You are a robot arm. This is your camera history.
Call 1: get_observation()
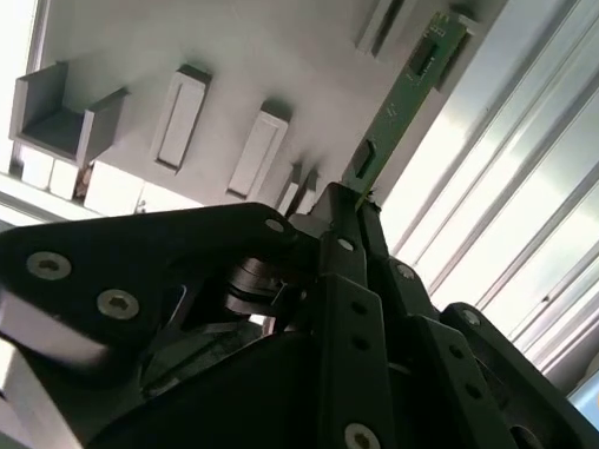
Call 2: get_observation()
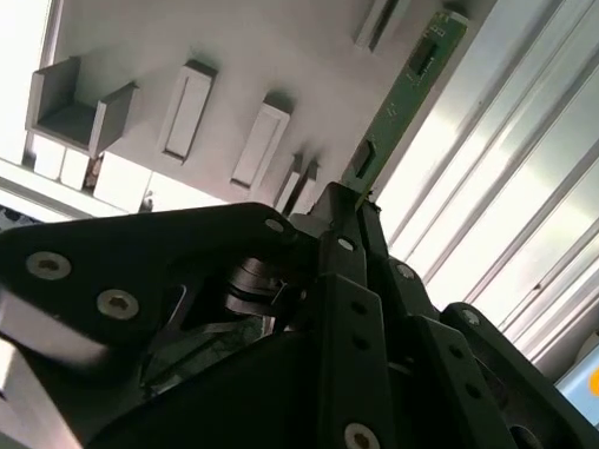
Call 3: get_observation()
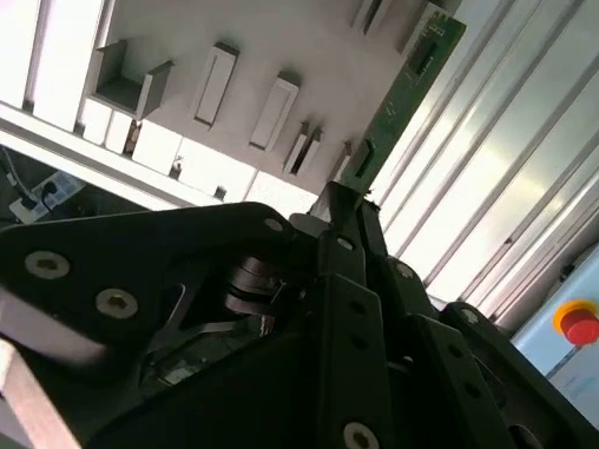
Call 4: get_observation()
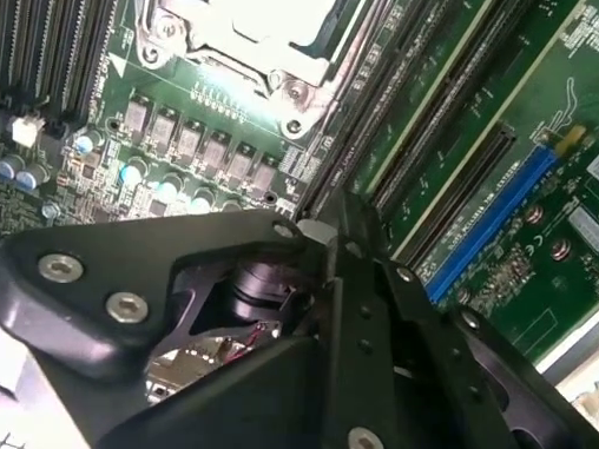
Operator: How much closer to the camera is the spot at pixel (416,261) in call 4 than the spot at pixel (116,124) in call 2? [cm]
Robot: 7.2cm
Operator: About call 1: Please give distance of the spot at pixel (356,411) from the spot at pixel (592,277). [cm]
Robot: 31.2cm
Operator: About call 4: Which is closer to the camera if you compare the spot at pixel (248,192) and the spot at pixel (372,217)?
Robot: The spot at pixel (372,217)
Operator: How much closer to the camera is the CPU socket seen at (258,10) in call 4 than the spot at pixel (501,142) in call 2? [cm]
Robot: 13.5cm
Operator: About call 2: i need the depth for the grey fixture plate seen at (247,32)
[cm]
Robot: 25.8cm
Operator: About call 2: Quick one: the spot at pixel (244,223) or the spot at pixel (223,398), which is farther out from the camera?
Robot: The spot at pixel (244,223)
